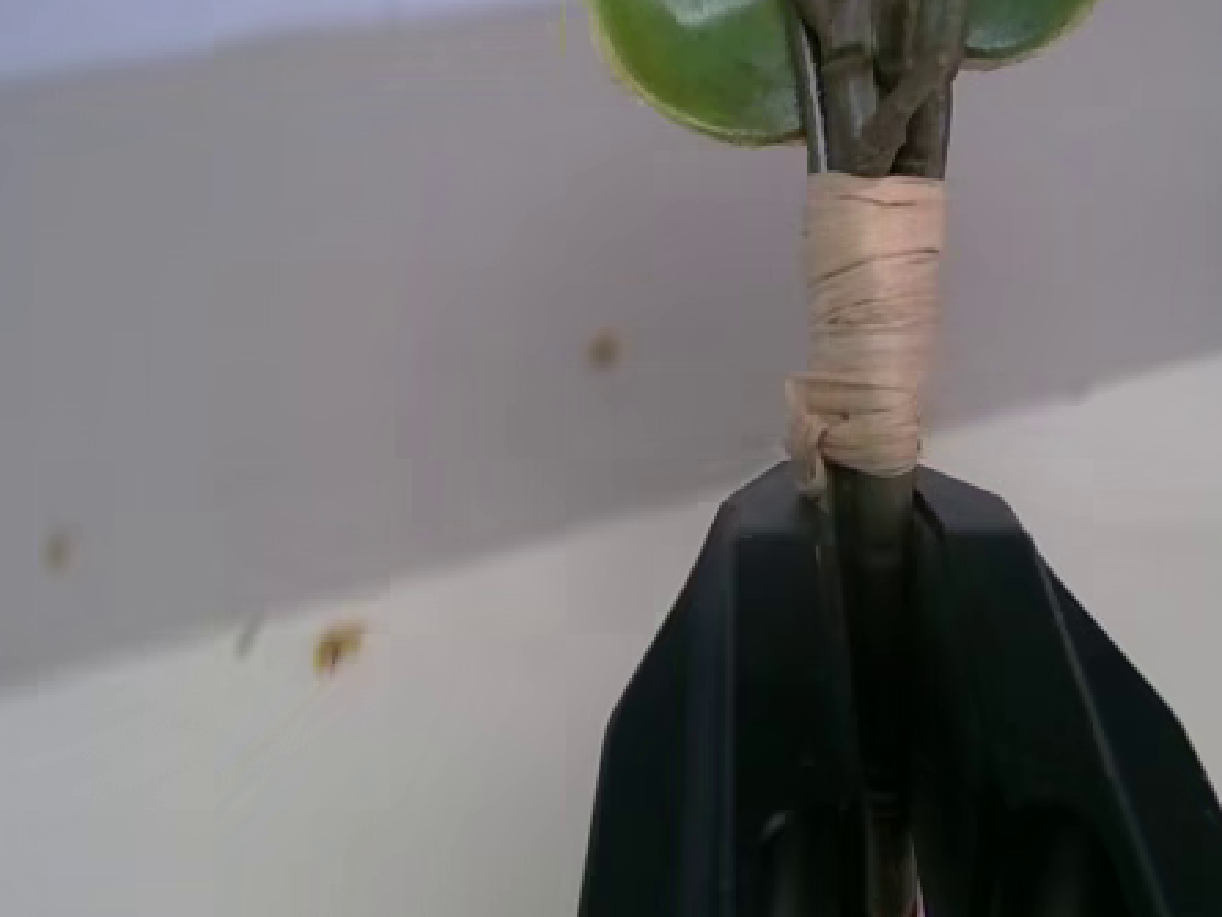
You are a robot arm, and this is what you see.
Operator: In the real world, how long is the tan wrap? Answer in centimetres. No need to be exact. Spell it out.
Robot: Two centimetres.
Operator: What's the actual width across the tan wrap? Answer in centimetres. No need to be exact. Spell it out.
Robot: One centimetre.
